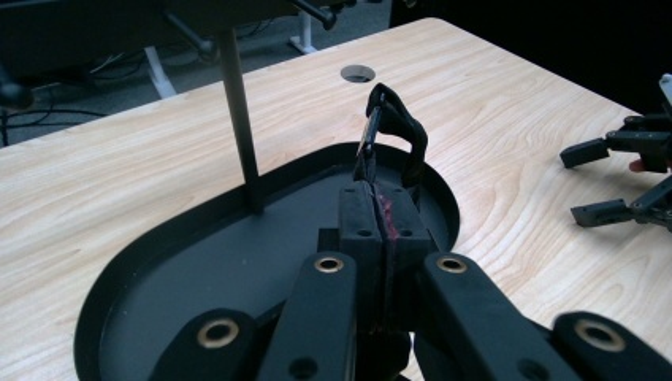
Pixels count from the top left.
depth order the black tray at (119, 296) vs the spot at pixel (53, 32) - farther:
The black tray at (119, 296)
farther item, the spot at pixel (279, 43) vs the spot at pixel (89, 192):
The spot at pixel (279, 43)
distance from camera to the spot at pixel (194, 281):
0.267 m
farther from lens, the spot at pixel (630, 243) or the spot at pixel (604, 353):
The spot at pixel (630, 243)
point-to-point distance the spot at pixel (194, 281)–the black tray at (119, 296):
0.053 m
the spot at pixel (279, 43) ↔ the spot at pixel (89, 192) distance:
1.717 m
the spot at pixel (135, 329) depth from viewpoint:
0.242 m
